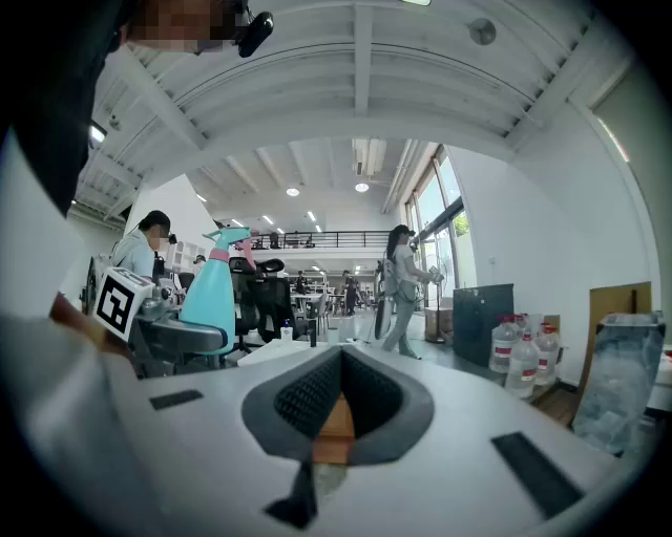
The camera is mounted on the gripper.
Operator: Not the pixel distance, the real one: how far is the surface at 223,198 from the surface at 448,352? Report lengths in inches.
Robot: 363.5 inches
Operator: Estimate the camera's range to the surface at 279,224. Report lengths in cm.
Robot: 691.4 centimeters
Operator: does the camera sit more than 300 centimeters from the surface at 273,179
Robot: Yes
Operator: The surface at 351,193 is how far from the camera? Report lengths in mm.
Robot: 6716 millimeters
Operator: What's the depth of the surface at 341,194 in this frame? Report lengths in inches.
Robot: 264.7 inches
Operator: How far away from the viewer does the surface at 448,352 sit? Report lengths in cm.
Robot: 181.4 centimeters
